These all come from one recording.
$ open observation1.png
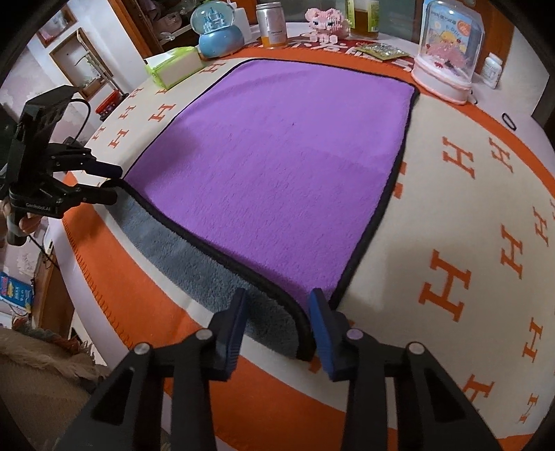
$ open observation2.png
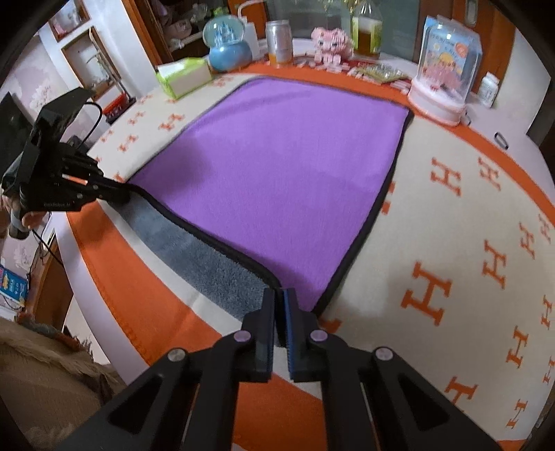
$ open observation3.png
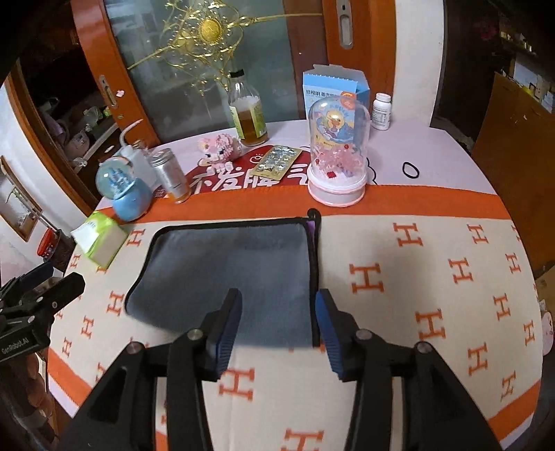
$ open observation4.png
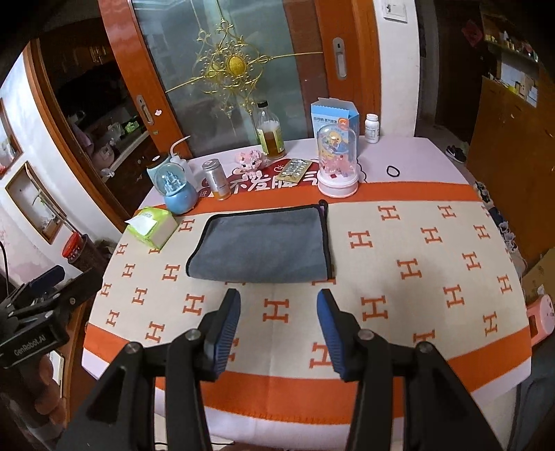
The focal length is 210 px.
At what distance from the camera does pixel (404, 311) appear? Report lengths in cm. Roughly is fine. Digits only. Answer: 31
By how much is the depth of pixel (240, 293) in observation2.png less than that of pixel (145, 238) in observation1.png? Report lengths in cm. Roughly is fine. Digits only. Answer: 2
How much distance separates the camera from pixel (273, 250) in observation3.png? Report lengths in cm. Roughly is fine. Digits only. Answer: 30
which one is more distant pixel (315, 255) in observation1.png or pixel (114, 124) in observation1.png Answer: pixel (114, 124) in observation1.png
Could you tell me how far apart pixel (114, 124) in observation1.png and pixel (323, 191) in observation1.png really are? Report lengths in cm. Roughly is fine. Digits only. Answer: 50
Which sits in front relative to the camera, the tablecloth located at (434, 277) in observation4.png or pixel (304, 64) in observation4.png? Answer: tablecloth located at (434, 277) in observation4.png
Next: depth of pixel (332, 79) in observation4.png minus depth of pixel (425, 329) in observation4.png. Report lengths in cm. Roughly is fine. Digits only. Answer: 28
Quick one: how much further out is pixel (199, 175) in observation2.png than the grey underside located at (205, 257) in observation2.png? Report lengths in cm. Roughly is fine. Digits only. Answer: 6
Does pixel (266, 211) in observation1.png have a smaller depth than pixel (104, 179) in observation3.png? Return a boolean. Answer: True
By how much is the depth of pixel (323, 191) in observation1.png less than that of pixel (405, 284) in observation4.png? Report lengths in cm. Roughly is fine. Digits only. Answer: 17
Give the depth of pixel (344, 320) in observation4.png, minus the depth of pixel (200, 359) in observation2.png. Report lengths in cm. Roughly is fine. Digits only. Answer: 2
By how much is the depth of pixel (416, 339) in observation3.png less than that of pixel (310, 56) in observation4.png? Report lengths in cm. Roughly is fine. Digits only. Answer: 31
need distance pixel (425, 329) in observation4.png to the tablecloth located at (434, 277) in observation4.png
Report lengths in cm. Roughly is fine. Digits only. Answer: 11
